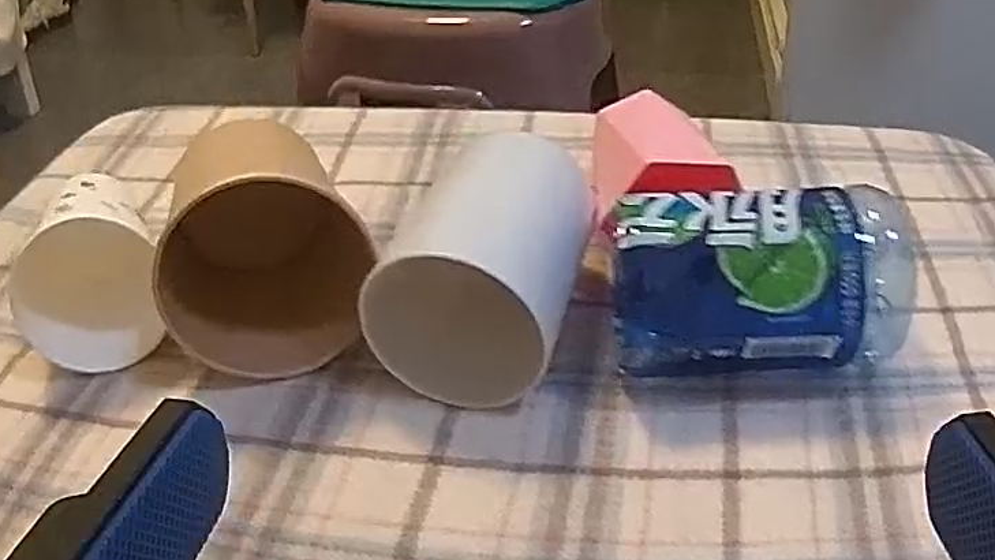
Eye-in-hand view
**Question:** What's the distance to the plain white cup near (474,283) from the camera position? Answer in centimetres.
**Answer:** 28.4 centimetres.

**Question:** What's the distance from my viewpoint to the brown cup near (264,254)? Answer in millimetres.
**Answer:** Depth: 343 millimetres.

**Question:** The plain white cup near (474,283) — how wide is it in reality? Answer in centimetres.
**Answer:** Approximately 6.6 centimetres.

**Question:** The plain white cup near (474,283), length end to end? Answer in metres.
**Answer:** My estimate is 0.115 metres.

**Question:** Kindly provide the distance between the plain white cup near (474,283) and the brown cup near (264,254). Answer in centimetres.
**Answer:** Estimated: 11.5 centimetres.

